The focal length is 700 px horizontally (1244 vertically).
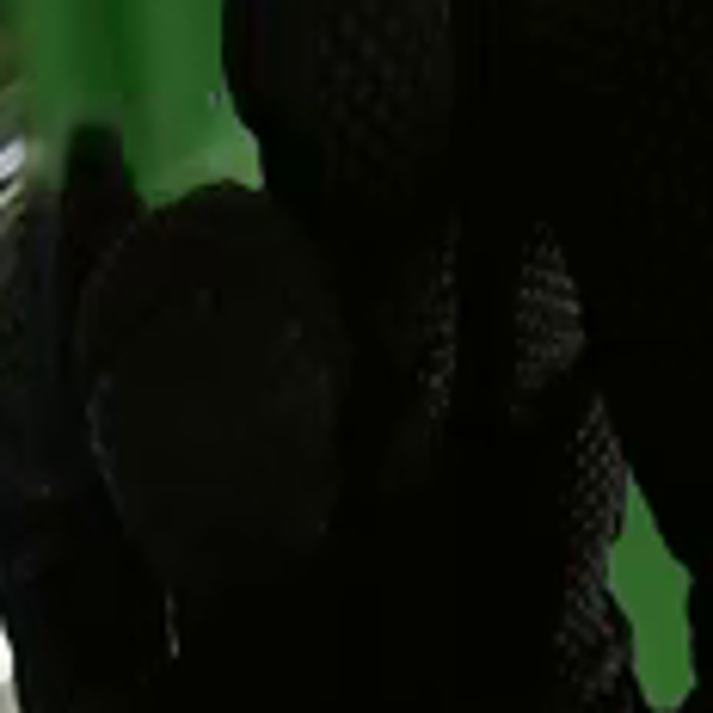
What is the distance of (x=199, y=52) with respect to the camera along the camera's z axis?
1260 mm

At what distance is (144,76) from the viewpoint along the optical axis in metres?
1.287

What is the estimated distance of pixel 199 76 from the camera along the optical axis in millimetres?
1268

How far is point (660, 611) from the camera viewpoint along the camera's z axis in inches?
52.15

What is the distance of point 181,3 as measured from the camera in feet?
4.102

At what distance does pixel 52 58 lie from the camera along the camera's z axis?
1.300 metres
